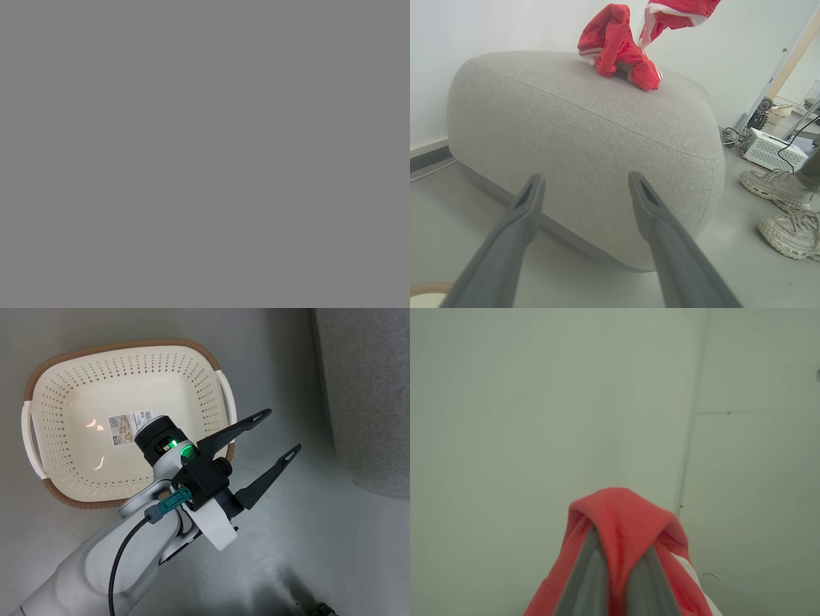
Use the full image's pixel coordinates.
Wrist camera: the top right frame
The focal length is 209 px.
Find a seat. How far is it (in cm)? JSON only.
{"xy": [581, 127], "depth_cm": 31.9}
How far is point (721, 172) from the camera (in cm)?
31.2
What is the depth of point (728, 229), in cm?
70.6
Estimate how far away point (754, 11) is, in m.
1.127
